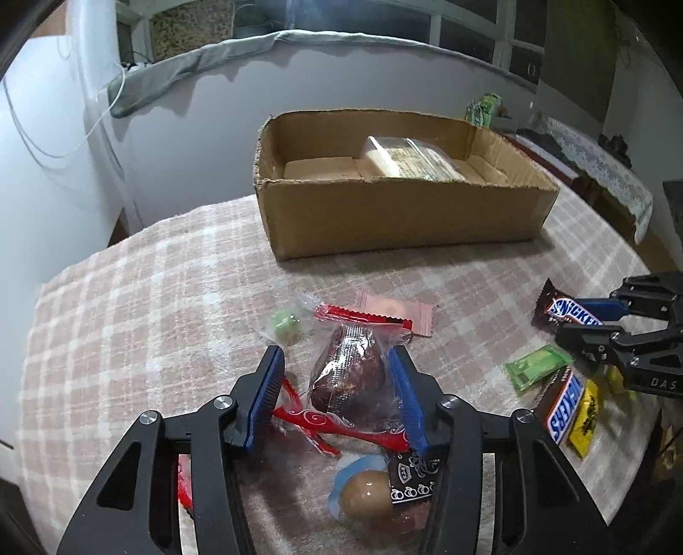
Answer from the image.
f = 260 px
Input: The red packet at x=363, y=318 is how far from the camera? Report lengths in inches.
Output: The red packet at x=363, y=318 sits about 5.4 in away.
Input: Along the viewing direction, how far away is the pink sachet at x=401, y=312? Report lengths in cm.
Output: About 15.5 cm from the camera.
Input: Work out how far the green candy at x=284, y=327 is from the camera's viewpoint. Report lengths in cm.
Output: It's about 15.0 cm away.
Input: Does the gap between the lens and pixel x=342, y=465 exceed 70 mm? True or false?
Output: true
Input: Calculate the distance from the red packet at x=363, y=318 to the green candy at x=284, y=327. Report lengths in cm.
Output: roughly 4.7 cm
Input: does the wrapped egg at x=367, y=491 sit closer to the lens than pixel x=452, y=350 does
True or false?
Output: true
